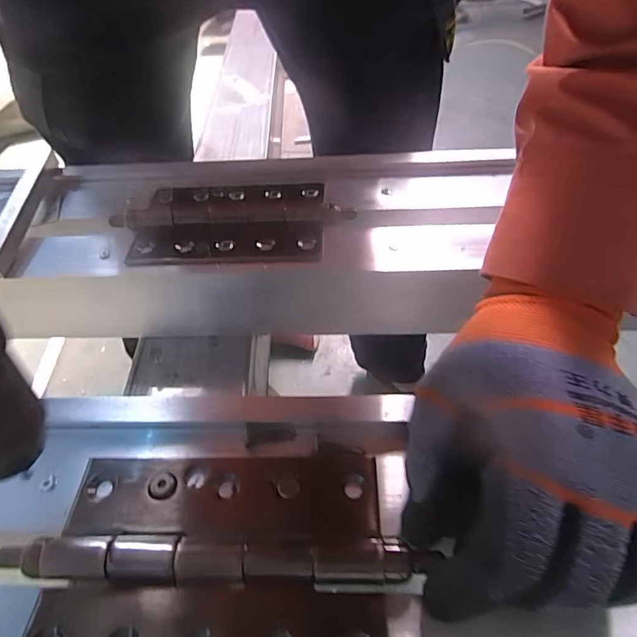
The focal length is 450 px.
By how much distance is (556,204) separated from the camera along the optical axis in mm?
204

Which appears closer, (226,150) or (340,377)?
(226,150)

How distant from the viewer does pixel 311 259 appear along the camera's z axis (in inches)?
13.05

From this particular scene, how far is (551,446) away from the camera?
0.520 ft

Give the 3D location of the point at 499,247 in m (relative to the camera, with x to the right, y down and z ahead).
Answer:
(0.090, -0.035, 0.228)

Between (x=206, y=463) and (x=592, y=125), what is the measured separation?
0.767 ft

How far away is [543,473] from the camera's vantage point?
0.511ft

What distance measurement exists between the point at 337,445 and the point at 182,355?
0.189 metres

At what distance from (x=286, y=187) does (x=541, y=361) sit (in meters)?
0.277

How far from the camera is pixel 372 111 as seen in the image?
503 millimetres

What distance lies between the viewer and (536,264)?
20.6 cm

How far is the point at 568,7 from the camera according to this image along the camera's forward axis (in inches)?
7.90

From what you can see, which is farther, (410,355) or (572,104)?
(410,355)

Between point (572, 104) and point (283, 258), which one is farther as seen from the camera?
point (283, 258)

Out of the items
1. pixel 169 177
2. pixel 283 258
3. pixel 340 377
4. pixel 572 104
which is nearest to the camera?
pixel 572 104

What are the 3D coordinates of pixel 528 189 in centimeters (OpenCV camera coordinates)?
(9.8, -6.0, 21.7)

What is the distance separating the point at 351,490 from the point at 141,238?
0.835 feet

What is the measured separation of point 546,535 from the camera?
0.487 feet

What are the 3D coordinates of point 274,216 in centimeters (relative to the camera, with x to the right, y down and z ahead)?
(-3.5, -7.9, 36.2)

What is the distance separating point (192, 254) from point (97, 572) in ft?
0.723

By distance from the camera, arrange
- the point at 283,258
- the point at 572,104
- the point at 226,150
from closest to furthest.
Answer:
1. the point at 572,104
2. the point at 283,258
3. the point at 226,150

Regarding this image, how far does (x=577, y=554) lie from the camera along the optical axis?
0.149 meters

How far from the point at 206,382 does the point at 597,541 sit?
10.76 inches
